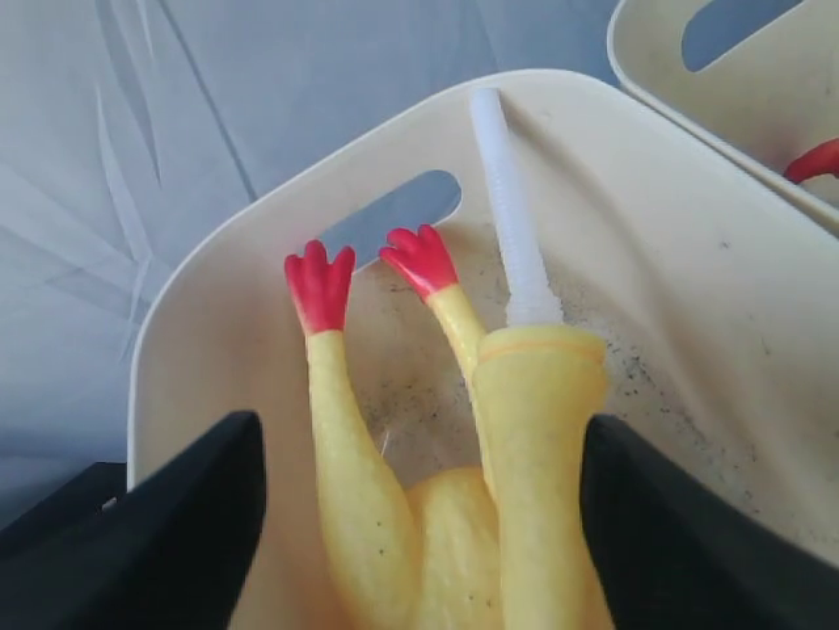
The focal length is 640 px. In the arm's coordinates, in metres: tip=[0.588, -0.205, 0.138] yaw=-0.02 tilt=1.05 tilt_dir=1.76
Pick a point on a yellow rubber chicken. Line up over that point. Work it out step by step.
Yellow rubber chicken: at (424, 557)
Spot straight below the gripper: (506, 550)
Offset right in the image: about -0.030 m
Offset up in the image: about 0.006 m
Image right, in the arm's axes = (cos(yaw), sin(yaw)) = (cos(-0.02), sin(-0.02)) = (1.000, -0.020)
Image up, in the arm's axes = (-sin(yaw), cos(yaw)) = (0.020, 1.000)
Move = offset right * image right + offset up * image up = -0.030 * (1.000, -0.020) + 0.006 * (0.020, 1.000) = (-0.030, 0.007) m
New position = tip + move = (0.588, -0.205) + (-0.030, 0.007) = (0.558, -0.198) m
Distance to move = sqrt((-0.030)^2 + 0.007^2) = 0.031 m
Lined up before moving (within 0.02 m)? 0.031 >= 0.02, so no
